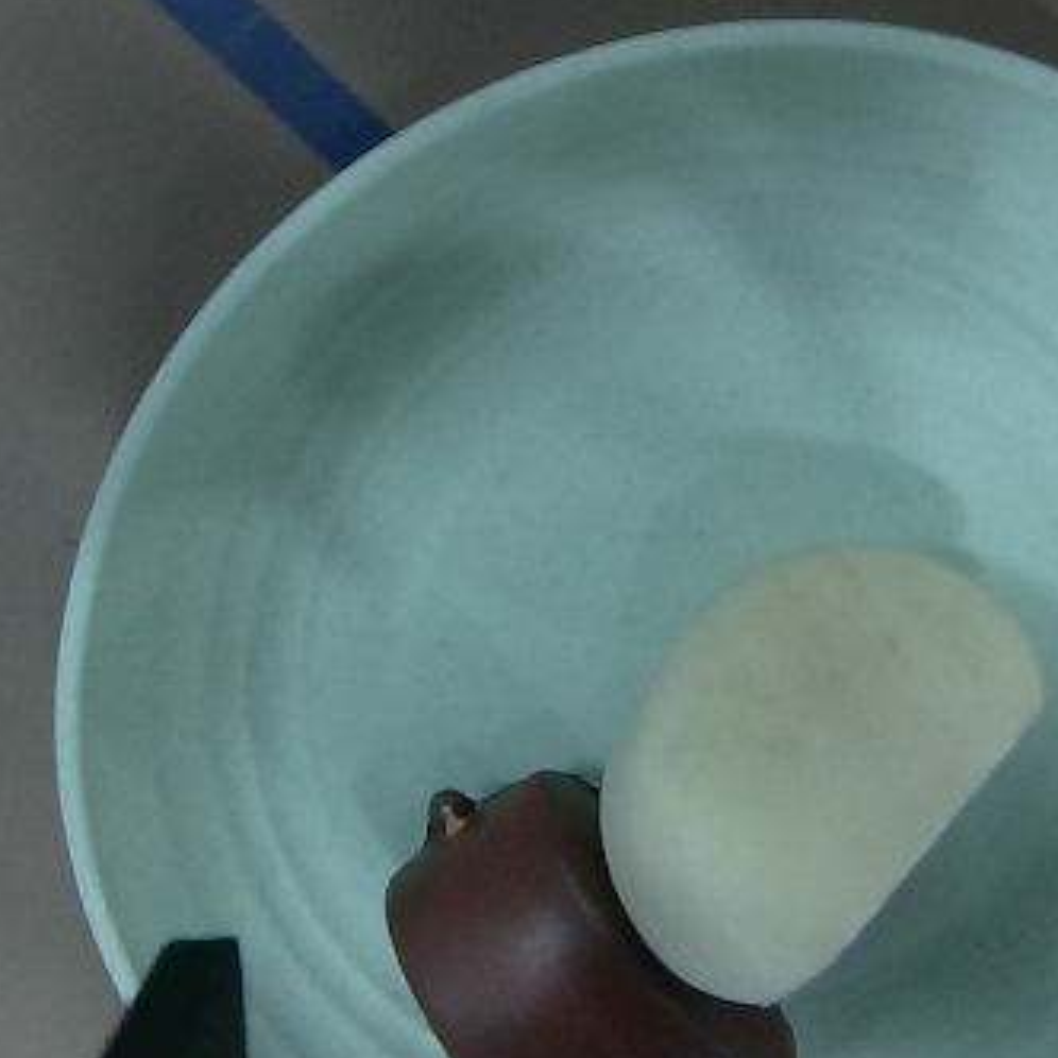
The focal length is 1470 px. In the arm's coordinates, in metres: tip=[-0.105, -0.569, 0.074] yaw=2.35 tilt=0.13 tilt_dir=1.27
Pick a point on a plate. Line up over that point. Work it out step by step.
Plate: pixel (699, 304)
Going straight down, the gripper lands at: (655, 851)
Error right in the image ≈ 0.012 m
Error up in the image ≈ 0.063 m
Image right, in the arm's axes = (cos(yaw), sin(yaw)) = (cos(2.35), sin(2.35)) = (-0.703, 0.711)
Image up, in the arm's axes = (-sin(yaw), cos(yaw)) = (-0.711, -0.703)
Move = error right × image right + error up × image up = 0.012 × (-0.703, 0.711) + 0.063 × (-0.711, -0.703) = (-0.053, -0.036) m
Target = tip + move = (-0.105, -0.569) + (-0.053, -0.036) = (-0.158, -0.605) m
Distance to move = √((-0.053)² + (-0.036)²) = 0.064 m
Already lined up (within 0.02 m)? 0.064 ≥ 0.02, so no
